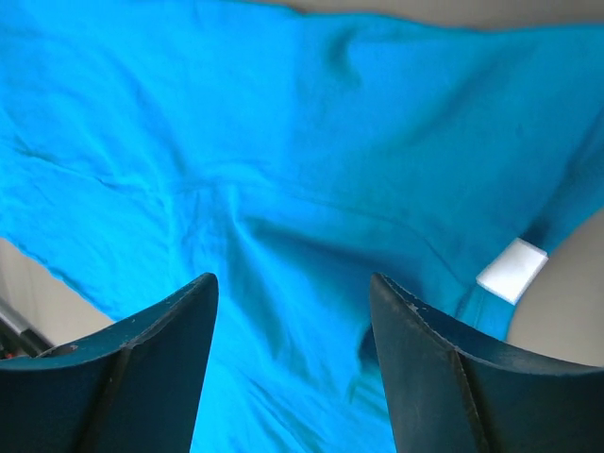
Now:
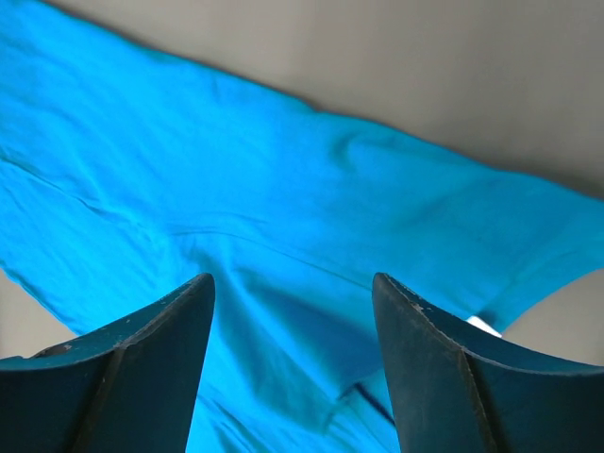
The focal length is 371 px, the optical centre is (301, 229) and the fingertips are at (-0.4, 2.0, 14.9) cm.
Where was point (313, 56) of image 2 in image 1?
out of view
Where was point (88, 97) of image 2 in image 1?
[84, 65]
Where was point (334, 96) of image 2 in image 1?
out of view
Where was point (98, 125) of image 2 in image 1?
[98, 94]
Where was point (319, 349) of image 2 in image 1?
[336, 298]
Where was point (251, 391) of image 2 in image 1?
[269, 357]
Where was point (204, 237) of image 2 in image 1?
[210, 191]
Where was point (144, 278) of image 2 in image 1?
[165, 250]
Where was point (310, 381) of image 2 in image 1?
[327, 346]
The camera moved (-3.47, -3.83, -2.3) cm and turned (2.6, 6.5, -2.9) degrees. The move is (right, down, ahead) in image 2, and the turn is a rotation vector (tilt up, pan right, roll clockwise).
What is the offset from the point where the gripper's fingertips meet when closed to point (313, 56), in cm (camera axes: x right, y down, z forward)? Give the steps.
In image 1: out of view, so can't triangulate
Depth ≈ 19.9 cm
Right of the camera = (x - centre x) × depth / focal length = (313 - 301) × 19.9 / 371 = 0.6 cm
Down from the camera = (y - centre y) × depth / focal length = (56 - 229) × 19.9 / 371 = -9.3 cm
From the fingertips = (right, down, depth) - fingertips = (0.6, -9.3, 19.9) - (-0.4, 2.0, 14.9) = (1.0, -11.3, 5.0) cm
Between the fingers? no
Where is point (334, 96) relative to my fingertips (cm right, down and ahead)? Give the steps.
In image 1: out of view, so can't triangulate
Depth ≈ 19.9 cm
Right of the camera = (x - centre x) × depth / focal length = (334 - 301) × 19.9 / 371 = 1.8 cm
Down from the camera = (y - centre y) × depth / focal length = (96 - 229) × 19.9 / 371 = -7.1 cm
From the fingertips = (right, down, depth) - fingertips = (1.8, -7.1, 19.9) - (-0.4, 2.0, 14.9) = (2.2, -9.1, 5.0) cm
Between the fingers? no
